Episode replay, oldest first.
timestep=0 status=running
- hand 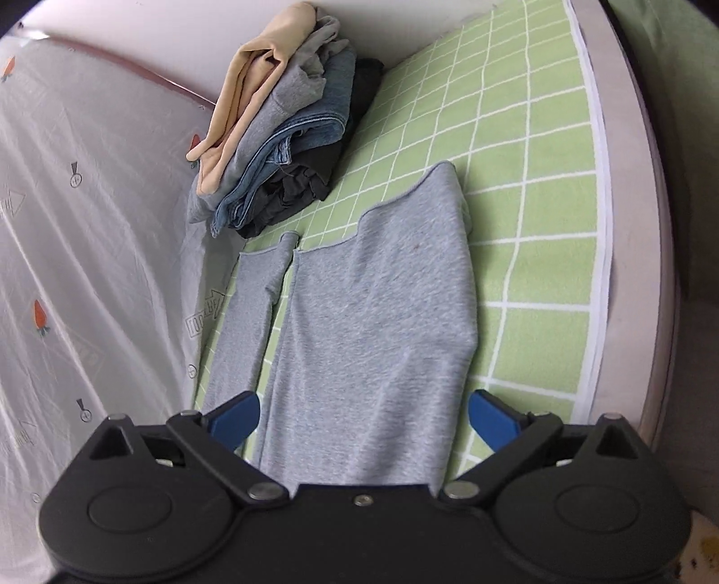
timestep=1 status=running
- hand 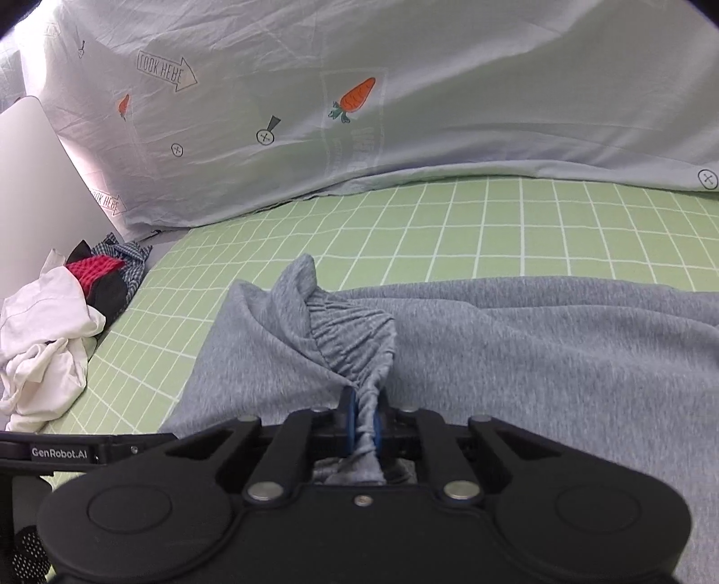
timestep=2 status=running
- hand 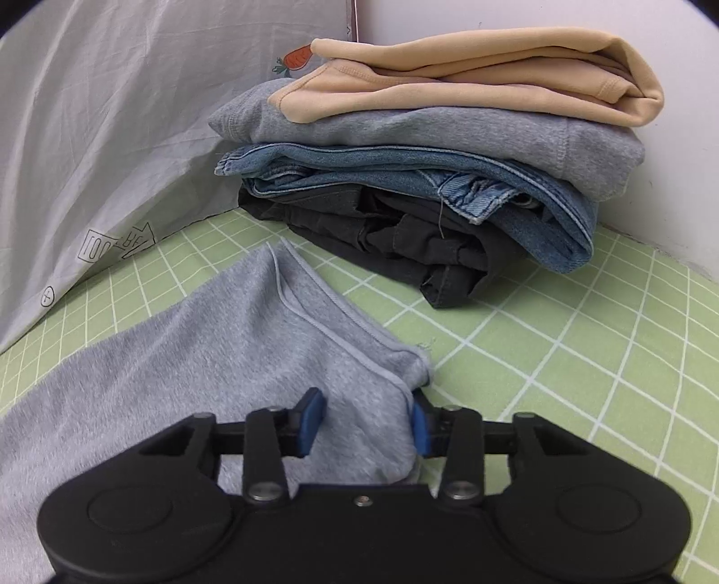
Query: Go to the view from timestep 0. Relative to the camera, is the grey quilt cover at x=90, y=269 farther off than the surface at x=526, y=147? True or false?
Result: True
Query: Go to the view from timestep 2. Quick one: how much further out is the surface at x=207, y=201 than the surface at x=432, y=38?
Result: 0.241 m
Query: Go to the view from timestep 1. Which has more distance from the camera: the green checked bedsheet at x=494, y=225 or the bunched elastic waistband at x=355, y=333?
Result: The green checked bedsheet
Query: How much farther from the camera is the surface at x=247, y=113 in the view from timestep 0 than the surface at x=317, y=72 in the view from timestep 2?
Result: 0.110 m
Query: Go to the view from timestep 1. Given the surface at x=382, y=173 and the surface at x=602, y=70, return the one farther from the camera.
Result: The surface at x=382, y=173
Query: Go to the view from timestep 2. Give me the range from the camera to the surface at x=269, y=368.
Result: 0.165 m
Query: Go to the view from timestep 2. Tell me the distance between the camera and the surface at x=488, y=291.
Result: 0.229 m
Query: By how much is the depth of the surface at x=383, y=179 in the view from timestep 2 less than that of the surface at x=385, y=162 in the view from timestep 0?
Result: 0.090 m
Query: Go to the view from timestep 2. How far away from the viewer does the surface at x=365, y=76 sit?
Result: 0.184 m
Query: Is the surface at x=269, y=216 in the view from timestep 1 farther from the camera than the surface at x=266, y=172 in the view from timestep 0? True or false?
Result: True
